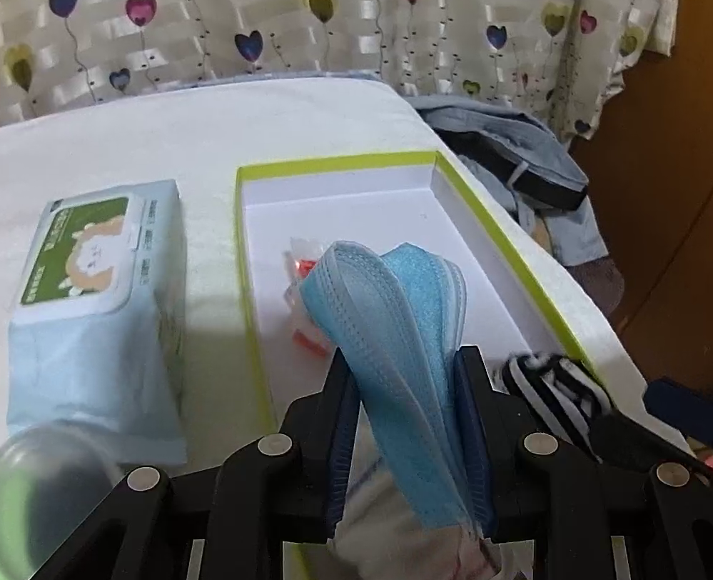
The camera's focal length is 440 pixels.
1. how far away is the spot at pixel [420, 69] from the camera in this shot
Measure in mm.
751 millimeters
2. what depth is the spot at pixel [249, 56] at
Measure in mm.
561 millimeters
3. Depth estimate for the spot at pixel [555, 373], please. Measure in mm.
171 millimeters
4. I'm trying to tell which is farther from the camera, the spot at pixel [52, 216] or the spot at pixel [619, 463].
the spot at pixel [52, 216]
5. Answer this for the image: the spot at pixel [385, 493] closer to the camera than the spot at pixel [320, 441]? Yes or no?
no
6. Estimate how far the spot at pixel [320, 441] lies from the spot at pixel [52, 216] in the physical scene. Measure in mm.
215 millimeters
